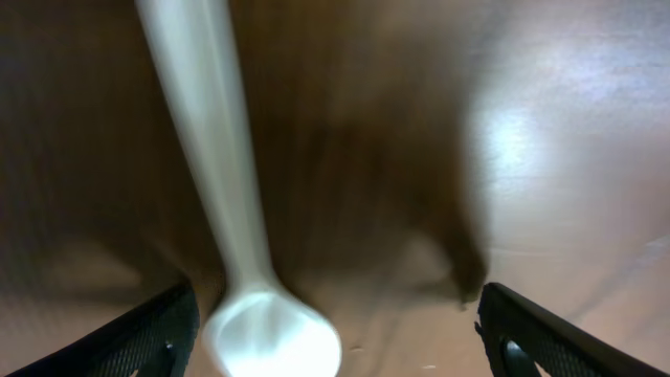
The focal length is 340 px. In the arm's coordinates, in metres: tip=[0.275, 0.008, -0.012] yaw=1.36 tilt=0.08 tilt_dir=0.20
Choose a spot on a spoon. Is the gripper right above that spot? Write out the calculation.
Spoon: at (268, 338)
Spot straight below the gripper: (330, 297)
Offset right in the picture ~ -0.020 m
Offset up in the picture ~ -0.016 m
Picture right, in the arm's axes = (cos(yaw), sin(yaw)) = (cos(1.36), sin(1.36)) = (0.209, 0.978)
Picture up, in the arm's axes = (-sin(yaw), cos(yaw)) = (-0.978, 0.209)
Move = offset right * picture right + offset up * picture up = -0.020 * (0.209, 0.978) + (-0.016) * (-0.978, 0.209) = (0.011, -0.023) m
Target = tip + move = (0.275, 0.008) + (0.011, -0.023) = (0.286, -0.015) m
Length of the move = sqrt(0.011**2 + (-0.023)**2) = 0.025 m
Lined up (within 0.02 m)? 0.025 >= 0.02, so no
